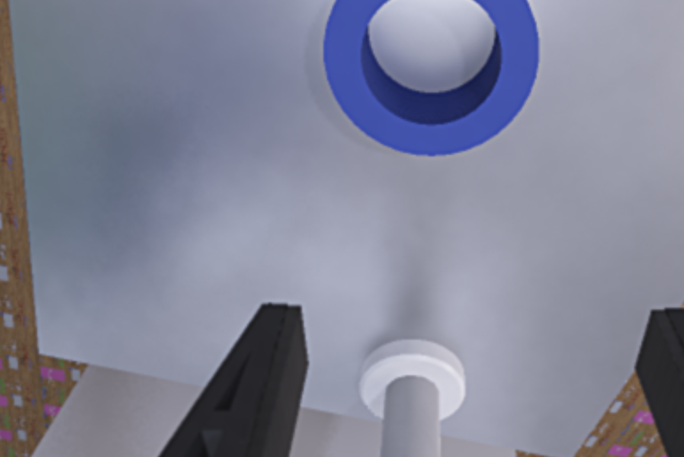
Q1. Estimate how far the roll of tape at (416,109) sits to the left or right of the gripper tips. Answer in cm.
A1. Left by 1.5cm.

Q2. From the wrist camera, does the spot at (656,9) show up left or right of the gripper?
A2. Right.

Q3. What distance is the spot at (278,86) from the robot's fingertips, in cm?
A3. Approximately 31.5cm.

